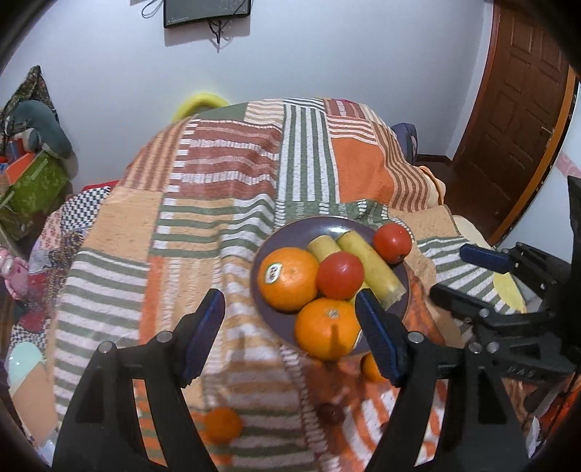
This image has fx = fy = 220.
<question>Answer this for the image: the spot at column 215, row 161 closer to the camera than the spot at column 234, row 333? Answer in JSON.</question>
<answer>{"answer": false}</answer>
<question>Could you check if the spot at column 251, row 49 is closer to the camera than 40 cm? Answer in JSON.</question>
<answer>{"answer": false}</answer>
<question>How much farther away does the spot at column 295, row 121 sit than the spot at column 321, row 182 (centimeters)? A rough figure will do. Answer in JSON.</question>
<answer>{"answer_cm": 8}</answer>
